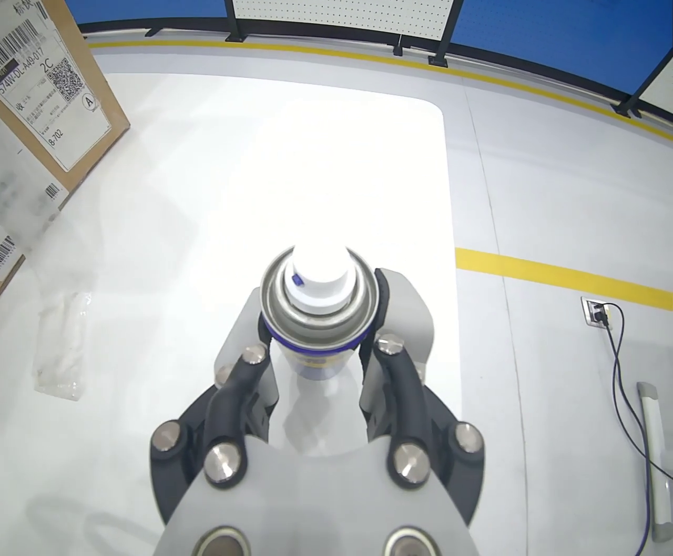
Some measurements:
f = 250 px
How far from the upright spray can at (320,310) is pixel (523,168)? Use mm. Digits only.
Answer:
1668
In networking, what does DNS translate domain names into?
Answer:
IP addresses
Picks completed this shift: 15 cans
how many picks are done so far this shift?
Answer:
15 cans have been picked so far this shift.
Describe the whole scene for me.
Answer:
A two-finger gripper is closed around a metal can with a white nozzle, over a white tabletop. A labelled cardboard box and a clear plastic bag lie on the left. On the right is a pale floor with yellow lines and a black cable plugged into a socket, and blue and white panels stand at the back.
Say whether the upright spray can at (320,310) sits closer to the lens than pixel (546,214) does. Return a boolean.
Answer:
True
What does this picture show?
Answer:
It shows a gripper's view of a spray can held between its two fingers above a white surface, with a cardboard box off to the left.
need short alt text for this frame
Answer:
Robot gripper holding a spray can
